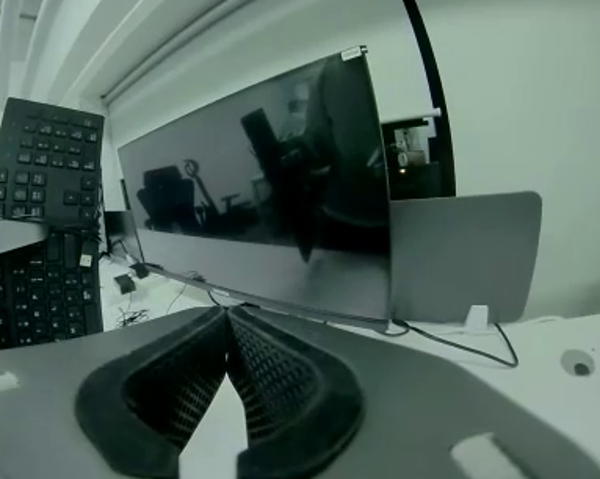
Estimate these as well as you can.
Prompt: Which is more close to camera, the spot at x=97, y=86 or the spot at x=372, y=102?
Response: The spot at x=372, y=102.

Prompt: Between the keyboard at x=55, y=224 and the spot at x=353, y=85, what's the distance?
Response: Approx. 37.5 cm.

Prompt: Camera-to-spot at x=188, y=254 range?
Response: Approx. 47.5 cm.

